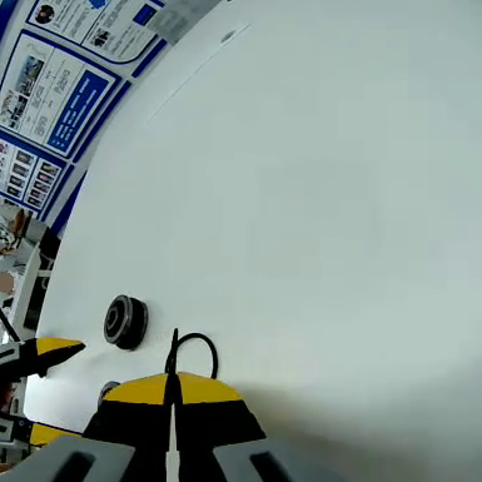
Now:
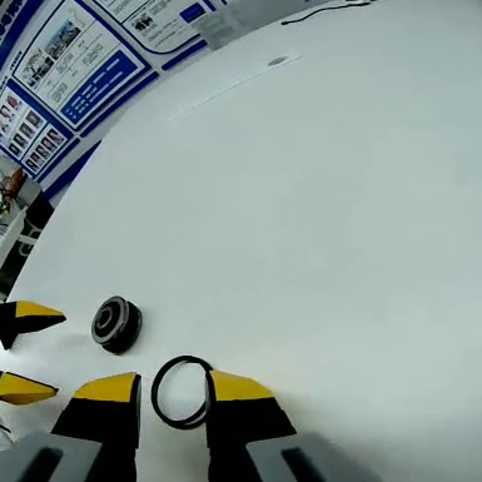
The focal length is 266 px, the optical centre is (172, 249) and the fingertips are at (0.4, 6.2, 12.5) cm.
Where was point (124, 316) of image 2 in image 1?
[129, 311]
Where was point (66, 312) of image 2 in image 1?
[85, 339]
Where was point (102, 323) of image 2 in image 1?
[110, 323]
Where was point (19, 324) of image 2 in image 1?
[44, 360]
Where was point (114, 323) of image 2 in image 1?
[121, 320]
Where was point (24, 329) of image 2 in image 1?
[50, 364]
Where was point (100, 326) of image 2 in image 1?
[110, 326]
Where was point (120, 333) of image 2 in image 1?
[128, 328]
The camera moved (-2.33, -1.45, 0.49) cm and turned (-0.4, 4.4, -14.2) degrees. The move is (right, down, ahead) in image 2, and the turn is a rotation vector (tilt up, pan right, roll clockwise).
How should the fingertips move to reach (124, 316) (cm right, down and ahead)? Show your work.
Match in image 1: (129, 311)
Lens distortion: small
Corrected for the turn = (129, 311) rotated by (0.4, -4.4, 14.2) degrees = (94, 295)
Shift in x = 94 - 124 = -30 px
Pixels from centre = 94 - 172 = -78 px
Depth = (focal length · move right - pixels from centre · move ahead) / shift = (266 · (-2.33) - (-78) · 0.49) / (-30) = (-619.78 - (-38.22)) / (-30) = -581.56 / (-30) = 19.4 cm
Right of the camera ≈ -3.6 cm
Down from the camera ≈ 5.1 cm
From the fingertips = (right, down, depth) - fingertips = (-3.6, 5.1, 19.4) - (0.4, 6.2, 12.5) = (-4.0, -1.1, 6.9) cm
Between the fingers? no
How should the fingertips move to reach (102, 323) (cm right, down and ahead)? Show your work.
Match in image 1: (110, 323)
Lens distortion: small
Corrected for the turn = (110, 323) rotated by (0.4, -4.4, 14.2) degrees = (72, 302)
Shift in x = 72 - 102 = -30 px
Pixels from centre = 72 - 172 = -100 px
Depth = (focal length · move right - pixels from centre · move ahead) / shift = (266 · (-2.33) - (-100) · 0.49) / (-30) = (-619.78 - (-49)) / (-30) = -570.78 / (-30) = 19.0 cm
Right of the camera ≈ -5.3 cm
Down from the camera ≈ 5.6 cm
From the fingertips = (right, down, depth) - fingertips = (-5.3, 5.6, 19.0) - (0.4, 6.2, 12.5) = (-5.7, -0.6, 6.5) cm
Between the fingers? no
